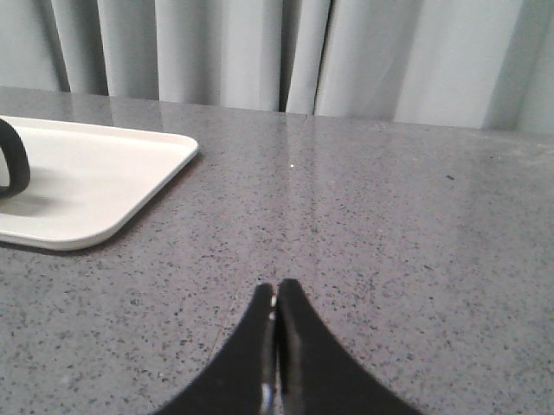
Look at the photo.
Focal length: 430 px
| depth reading for point x=316, y=122 | 59cm |
| depth offset point x=192, y=206 relative to point x=152, y=309 | 11cm |
| point x=132, y=226 range from camera | 33cm |
| more distant of point x=250, y=249 / point x=302, y=168 | Point x=302, y=168 |
| point x=281, y=15 camera distance | 59cm |
